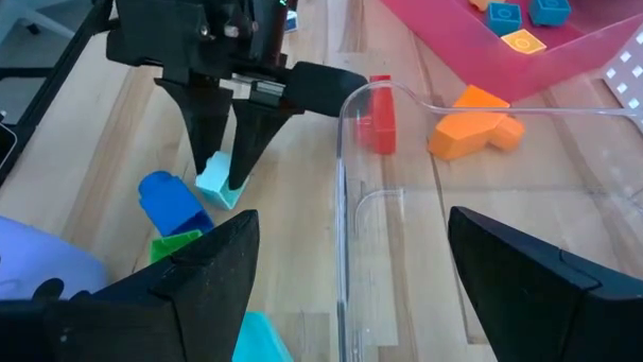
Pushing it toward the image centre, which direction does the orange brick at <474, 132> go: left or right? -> Left
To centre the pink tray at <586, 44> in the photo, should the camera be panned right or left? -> Right
